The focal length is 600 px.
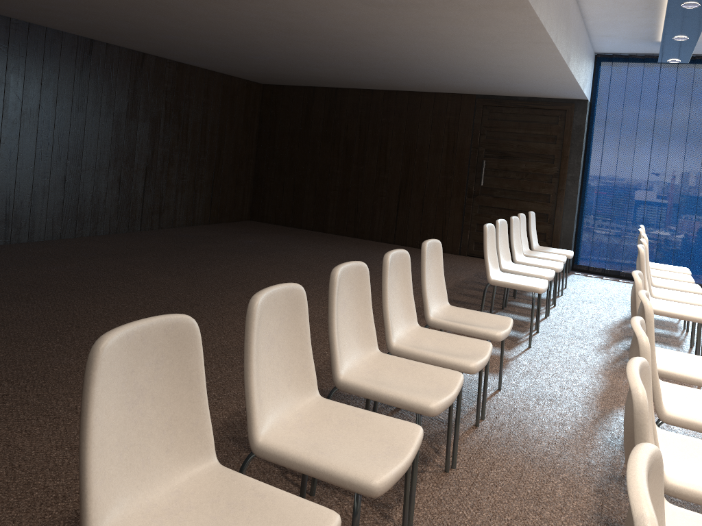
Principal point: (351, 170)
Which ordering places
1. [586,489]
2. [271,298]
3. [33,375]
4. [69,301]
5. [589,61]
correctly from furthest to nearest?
[589,61] → [69,301] → [33,375] → [586,489] → [271,298]

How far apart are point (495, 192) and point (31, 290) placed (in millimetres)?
6299

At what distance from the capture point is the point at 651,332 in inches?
96.2

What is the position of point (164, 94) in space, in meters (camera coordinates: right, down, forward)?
(-2.66, -1.08, 8.56)

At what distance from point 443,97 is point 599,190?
2.64 meters

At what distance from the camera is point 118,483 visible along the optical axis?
143 centimetres

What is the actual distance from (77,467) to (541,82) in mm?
6312

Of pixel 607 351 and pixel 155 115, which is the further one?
pixel 155 115

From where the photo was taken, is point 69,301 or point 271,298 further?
point 69,301

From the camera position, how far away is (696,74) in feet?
26.3

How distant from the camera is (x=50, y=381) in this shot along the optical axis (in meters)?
3.22

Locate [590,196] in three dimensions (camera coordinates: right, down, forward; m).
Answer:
(3.42, 0.37, 8.58)

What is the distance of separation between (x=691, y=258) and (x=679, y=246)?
0.69ft

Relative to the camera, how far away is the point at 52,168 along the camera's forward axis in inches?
278

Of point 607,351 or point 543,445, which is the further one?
point 607,351

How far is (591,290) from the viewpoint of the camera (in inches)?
291

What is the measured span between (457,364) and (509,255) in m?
3.25

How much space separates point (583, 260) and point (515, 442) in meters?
6.10

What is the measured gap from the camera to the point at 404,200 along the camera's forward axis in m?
9.54

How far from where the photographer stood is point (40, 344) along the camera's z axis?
375 cm

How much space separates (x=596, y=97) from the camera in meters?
8.56

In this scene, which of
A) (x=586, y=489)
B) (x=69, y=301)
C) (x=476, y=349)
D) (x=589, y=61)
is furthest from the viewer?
(x=589, y=61)

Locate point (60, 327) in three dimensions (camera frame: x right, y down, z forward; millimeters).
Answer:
(-1975, 1072, 4087)
